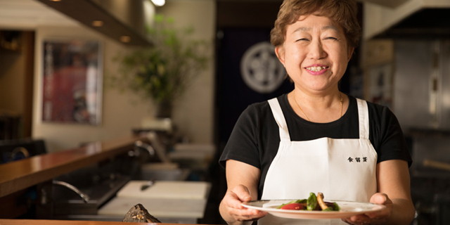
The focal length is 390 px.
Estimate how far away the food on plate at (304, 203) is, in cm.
81.8
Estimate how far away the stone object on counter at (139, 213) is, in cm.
106.6
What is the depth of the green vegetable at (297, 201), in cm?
86.4
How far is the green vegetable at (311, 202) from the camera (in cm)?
81.8
